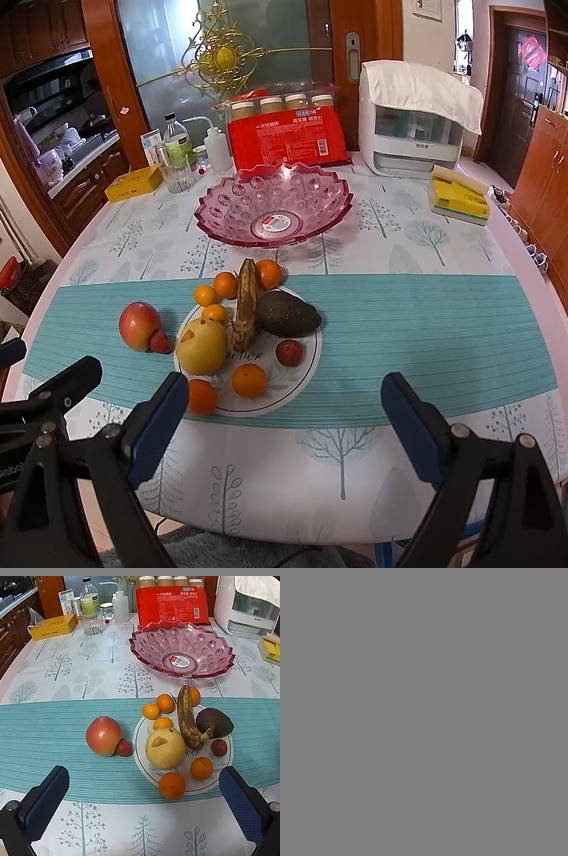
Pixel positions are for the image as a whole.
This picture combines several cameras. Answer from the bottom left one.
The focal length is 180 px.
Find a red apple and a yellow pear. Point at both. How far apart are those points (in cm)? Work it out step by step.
Red apple: pixel (103, 735), depth ≈ 28.7 cm
Yellow pear: pixel (165, 748), depth ≈ 27.6 cm
Offset across the image ≈ 10.1 cm
Depth offset = 28.7 - 27.6 = 1.1 cm
Distance = sqrt(offset across the image^2 + depth offset^2) = sqrt(10.1^2 + 1.1^2) = 10.2 cm
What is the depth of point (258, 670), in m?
0.479
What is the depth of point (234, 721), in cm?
36.8
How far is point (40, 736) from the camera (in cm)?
34.8
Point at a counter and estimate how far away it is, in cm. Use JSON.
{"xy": [85, 834], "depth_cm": 24.1}
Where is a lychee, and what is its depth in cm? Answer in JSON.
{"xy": [123, 747], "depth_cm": 30.8}
